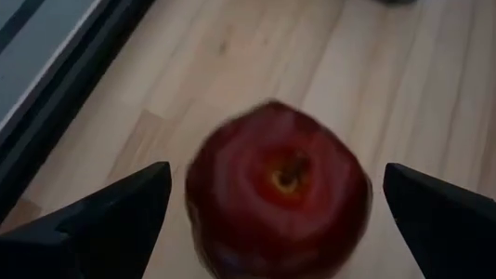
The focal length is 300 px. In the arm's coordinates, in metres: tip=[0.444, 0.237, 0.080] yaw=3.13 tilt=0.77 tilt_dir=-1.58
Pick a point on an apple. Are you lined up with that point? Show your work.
Apple: at (276, 192)
Spot straight below the gripper: (283, 178)
Gap right in the picture ≈ -0.004 m
Gap up in the picture ≈ -0.008 m
Picture right, in the arm's axes = (cos(yaw), sin(yaw)) = (cos(3.13), sin(3.13)) = (-1.000, 0.012)
Picture up, in the arm's axes = (-sin(yaw), cos(yaw)) = (-0.012, -1.000)
Move = gap right × picture right + gap up × picture up = -0.004 × (-1.000, 0.012) + (-0.008) × (-0.012, -1.000) = (0.004, 0.008) m
New position = tip + move = (0.444, 0.237) + (0.004, 0.008) = (0.448, 0.245) m
Length of the move = √(0.004² + 0.008²) = 0.009 m
Lined up (within 0.02 m)? 0.009 < 0.02, so yes
